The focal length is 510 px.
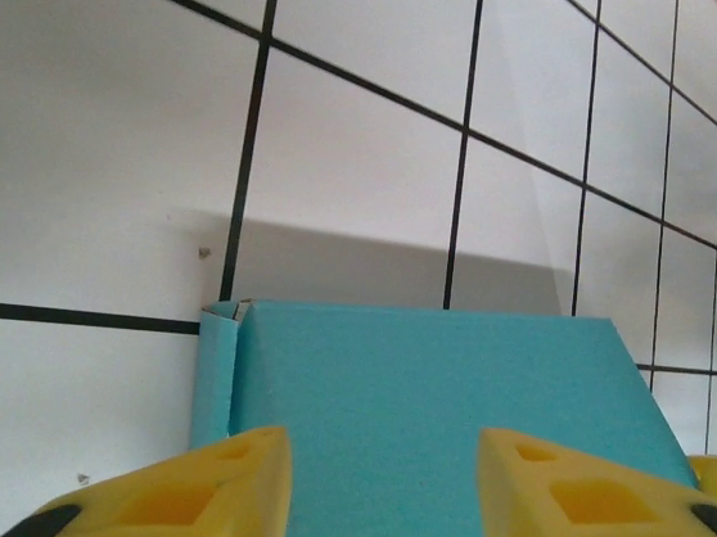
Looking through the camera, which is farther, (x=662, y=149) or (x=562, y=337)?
(x=662, y=149)

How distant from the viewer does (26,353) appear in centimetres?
13.5

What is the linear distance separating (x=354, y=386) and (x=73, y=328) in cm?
8.1

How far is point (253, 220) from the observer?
17.2 centimetres

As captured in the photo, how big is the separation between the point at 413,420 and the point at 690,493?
103 mm

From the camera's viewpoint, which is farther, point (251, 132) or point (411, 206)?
point (411, 206)

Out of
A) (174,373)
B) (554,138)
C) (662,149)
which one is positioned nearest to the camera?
(174,373)

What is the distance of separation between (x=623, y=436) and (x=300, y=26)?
212 mm

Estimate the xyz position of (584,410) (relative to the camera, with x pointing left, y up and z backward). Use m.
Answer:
(-0.095, -0.060, -0.211)

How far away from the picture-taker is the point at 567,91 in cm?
27.8

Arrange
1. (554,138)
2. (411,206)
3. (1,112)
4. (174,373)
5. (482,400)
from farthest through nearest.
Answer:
1. (554,138)
2. (411,206)
3. (482,400)
4. (174,373)
5. (1,112)

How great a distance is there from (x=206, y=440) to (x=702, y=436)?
395 millimetres

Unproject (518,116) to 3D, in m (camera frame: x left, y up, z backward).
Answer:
(-0.081, 0.077, -0.253)

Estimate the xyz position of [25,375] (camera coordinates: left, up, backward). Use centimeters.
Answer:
(8.7, -2.8, -13.5)

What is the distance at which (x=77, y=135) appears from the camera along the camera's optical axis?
0.466 feet

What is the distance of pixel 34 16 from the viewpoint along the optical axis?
0.136 meters

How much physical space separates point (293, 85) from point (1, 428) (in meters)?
0.135

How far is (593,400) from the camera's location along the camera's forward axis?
21.7cm

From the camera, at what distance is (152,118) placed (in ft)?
0.503

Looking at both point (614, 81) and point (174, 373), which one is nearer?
point (174, 373)

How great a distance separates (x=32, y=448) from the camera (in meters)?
0.136

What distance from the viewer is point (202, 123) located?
6.37 inches

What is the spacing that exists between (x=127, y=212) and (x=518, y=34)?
208 mm
